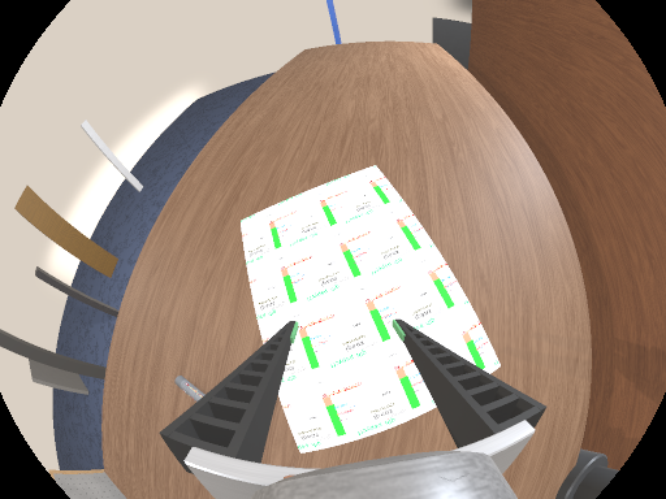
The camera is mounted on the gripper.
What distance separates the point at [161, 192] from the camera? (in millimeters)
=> 2027 millimeters
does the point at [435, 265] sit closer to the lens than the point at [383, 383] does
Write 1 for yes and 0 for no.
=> 0
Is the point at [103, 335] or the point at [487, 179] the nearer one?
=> The point at [487, 179]
